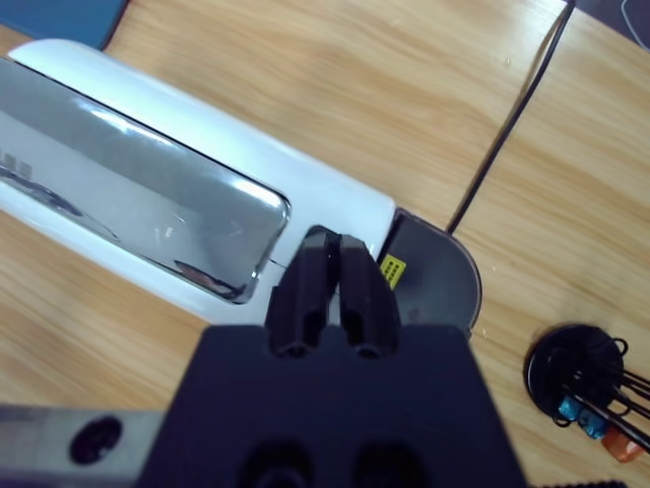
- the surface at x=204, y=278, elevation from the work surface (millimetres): 216
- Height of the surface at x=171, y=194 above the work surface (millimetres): 219
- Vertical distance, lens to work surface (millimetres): 339
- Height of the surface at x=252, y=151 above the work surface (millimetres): 206
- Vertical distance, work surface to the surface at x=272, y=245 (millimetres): 219
